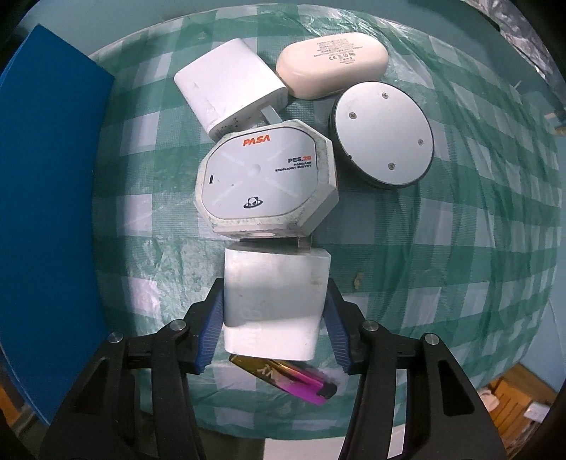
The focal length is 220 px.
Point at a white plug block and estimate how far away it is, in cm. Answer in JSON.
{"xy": [273, 304], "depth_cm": 9.7}
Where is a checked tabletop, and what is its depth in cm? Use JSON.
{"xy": [459, 247], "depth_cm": 11.6}
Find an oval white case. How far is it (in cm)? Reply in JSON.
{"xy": [332, 67], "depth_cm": 8.9}
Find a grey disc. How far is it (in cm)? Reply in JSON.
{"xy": [382, 133], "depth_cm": 8.9}
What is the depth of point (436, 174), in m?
0.114
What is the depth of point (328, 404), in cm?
12.9
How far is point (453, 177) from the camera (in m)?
0.113
